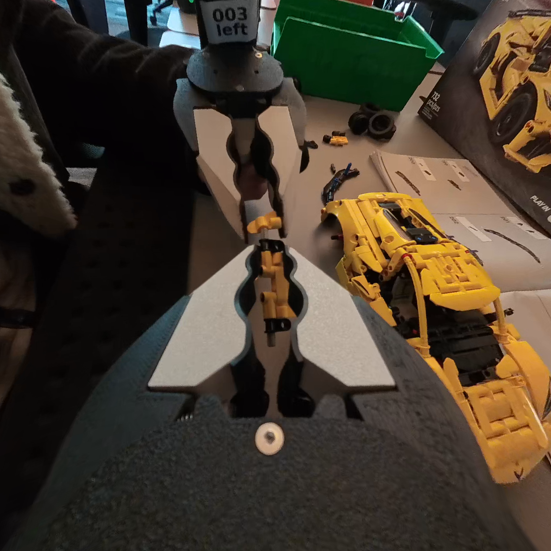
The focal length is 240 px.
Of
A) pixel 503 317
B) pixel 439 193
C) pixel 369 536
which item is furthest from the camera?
pixel 439 193

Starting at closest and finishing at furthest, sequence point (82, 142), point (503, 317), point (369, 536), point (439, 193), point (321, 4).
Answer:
point (369, 536)
point (503, 317)
point (82, 142)
point (439, 193)
point (321, 4)

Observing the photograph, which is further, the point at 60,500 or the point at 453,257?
the point at 453,257

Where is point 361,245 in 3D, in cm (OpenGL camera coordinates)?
(8.3, 2.9, -22.9)

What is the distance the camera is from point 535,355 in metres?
0.19

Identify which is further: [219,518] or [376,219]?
[376,219]

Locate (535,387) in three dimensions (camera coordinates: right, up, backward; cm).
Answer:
(19.8, -8.5, -18.2)

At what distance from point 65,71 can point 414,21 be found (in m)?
0.65

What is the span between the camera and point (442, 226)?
0.32 m

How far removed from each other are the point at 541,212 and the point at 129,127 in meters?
0.57

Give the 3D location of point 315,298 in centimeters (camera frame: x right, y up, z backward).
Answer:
(1.6, -0.9, -9.4)

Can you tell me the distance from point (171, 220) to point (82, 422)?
213mm

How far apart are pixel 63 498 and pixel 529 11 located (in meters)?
0.65

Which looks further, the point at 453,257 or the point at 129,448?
the point at 453,257

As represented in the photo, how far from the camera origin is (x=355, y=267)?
22.6 centimetres

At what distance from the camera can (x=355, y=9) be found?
50.2cm

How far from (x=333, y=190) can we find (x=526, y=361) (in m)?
0.26

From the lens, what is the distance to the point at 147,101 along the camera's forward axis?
0.802ft

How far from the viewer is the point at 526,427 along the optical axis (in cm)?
17.3

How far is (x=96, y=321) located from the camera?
177mm

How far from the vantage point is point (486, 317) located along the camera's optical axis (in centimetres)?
21.3

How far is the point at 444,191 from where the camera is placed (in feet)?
1.21

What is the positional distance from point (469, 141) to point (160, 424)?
596mm
